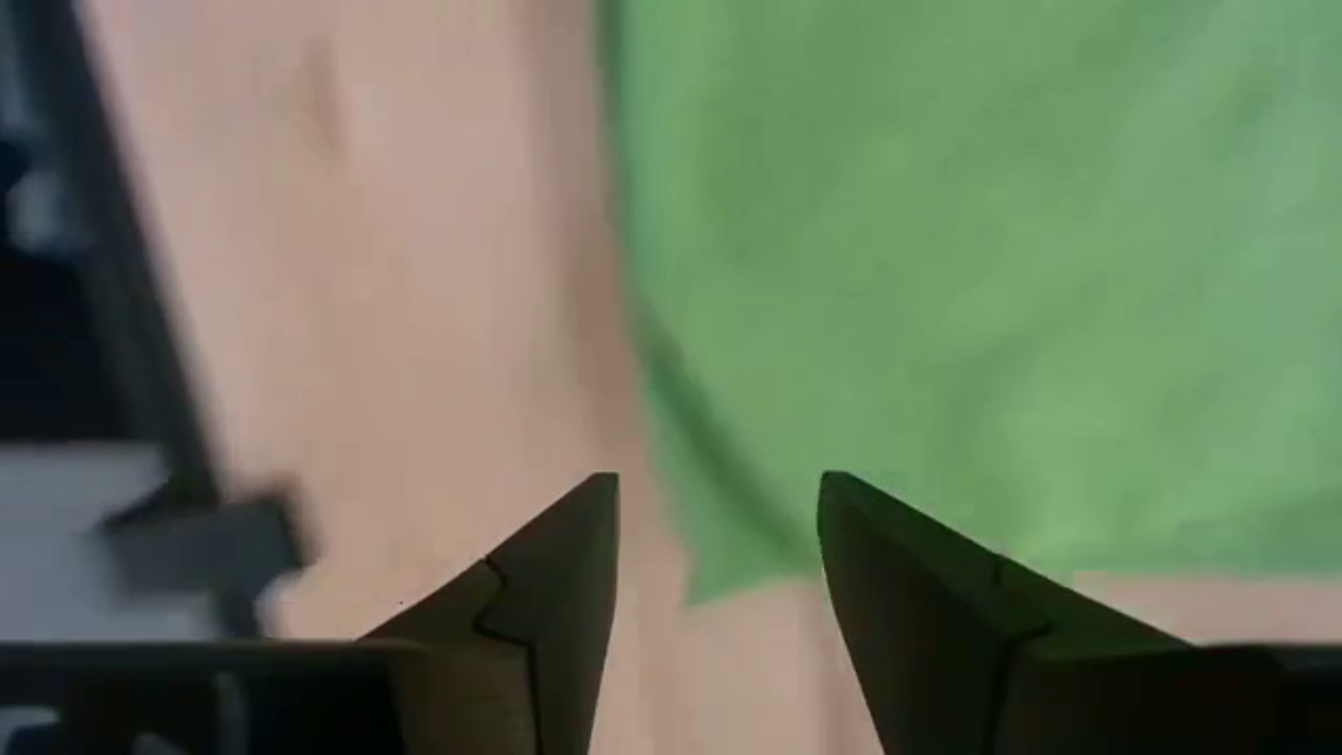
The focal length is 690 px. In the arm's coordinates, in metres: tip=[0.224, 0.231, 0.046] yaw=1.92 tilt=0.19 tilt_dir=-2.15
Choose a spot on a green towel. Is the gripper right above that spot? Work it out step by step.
Green towel: at (986, 200)
Where the gripper would land: (741, 401)
Error right in the picture ≈ 0.056 m
Error up in the picture ≈ 0.049 m
Picture right, in the arm's axes = (cos(yaw), sin(yaw)) = (cos(1.92), sin(1.92)) = (-0.342, 0.940)
Picture up, in the arm's axes = (-sin(yaw), cos(yaw)) = (-0.940, -0.342)
Move = error right · picture right + error up · picture up = 0.056 · (-0.342, 0.940) + 0.049 · (-0.940, -0.342) = (-0.065, 0.036) m
Target = tip + move = (0.224, 0.231) + (-0.065, 0.036) = (0.159, 0.267) m
Distance to move = √((-0.065)² + 0.036²) = 0.074 m
Lined up (within 0.02 m)? 0.074 ≥ 0.02, so no
